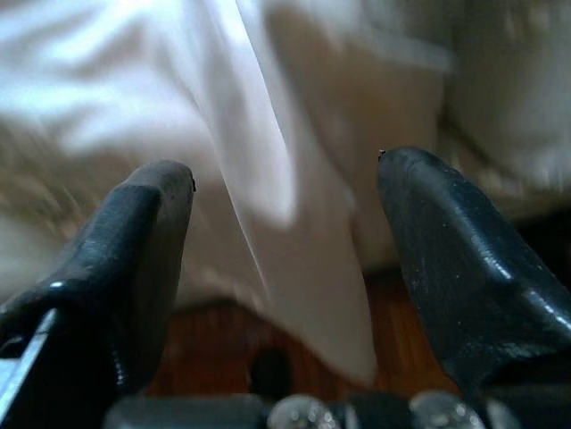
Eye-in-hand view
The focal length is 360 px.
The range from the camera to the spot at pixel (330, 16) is 17.0 cm.
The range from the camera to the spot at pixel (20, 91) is 20.7 cm.
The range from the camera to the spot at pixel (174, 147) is 17.3 cm.
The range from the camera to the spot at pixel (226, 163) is 15.9 cm.
